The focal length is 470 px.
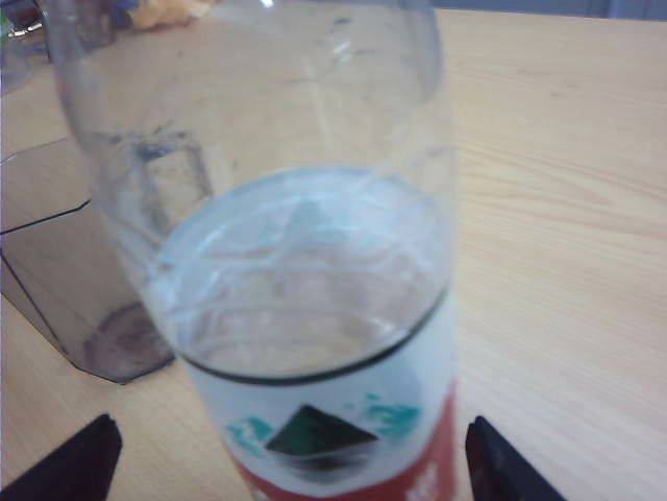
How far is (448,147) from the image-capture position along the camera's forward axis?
1.250ft

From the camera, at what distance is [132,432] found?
0.717ft

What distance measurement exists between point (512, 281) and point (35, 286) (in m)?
0.226

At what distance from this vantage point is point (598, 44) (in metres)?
0.505

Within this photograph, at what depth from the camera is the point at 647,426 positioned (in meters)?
0.188

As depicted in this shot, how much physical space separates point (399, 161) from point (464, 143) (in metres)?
0.056

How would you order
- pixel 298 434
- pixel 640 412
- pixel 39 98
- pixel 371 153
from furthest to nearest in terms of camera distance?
pixel 39 98 > pixel 371 153 > pixel 640 412 > pixel 298 434

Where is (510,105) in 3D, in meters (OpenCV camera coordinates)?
(0.151, -0.127, 0.422)

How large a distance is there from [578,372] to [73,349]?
0.752ft

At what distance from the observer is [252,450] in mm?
91

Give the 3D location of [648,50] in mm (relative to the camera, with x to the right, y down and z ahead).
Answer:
(311, -199, 476)

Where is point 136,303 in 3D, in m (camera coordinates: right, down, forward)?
(-0.091, 0.024, 0.212)

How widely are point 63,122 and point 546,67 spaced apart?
53.0 cm

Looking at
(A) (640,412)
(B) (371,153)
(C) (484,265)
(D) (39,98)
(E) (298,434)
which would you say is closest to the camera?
(E) (298,434)

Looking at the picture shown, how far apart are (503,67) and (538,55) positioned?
0.044 meters

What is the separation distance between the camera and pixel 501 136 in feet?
1.256

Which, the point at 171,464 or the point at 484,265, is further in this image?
the point at 484,265

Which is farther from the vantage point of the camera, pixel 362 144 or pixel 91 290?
pixel 362 144

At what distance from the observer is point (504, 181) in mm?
335

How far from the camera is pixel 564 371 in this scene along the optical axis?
0.213 m

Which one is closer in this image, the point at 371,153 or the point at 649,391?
the point at 649,391

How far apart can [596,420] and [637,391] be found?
0.079 feet

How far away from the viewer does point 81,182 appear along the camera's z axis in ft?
0.768
